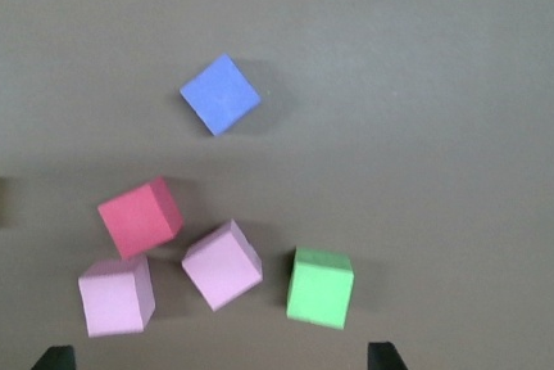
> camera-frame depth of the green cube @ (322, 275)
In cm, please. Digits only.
51.0
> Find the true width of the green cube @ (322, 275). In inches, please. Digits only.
2.4
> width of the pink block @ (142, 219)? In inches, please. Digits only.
2.9
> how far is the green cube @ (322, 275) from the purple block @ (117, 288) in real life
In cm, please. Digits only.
21.1
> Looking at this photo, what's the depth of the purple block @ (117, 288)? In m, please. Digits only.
0.509
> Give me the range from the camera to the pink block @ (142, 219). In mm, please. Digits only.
504
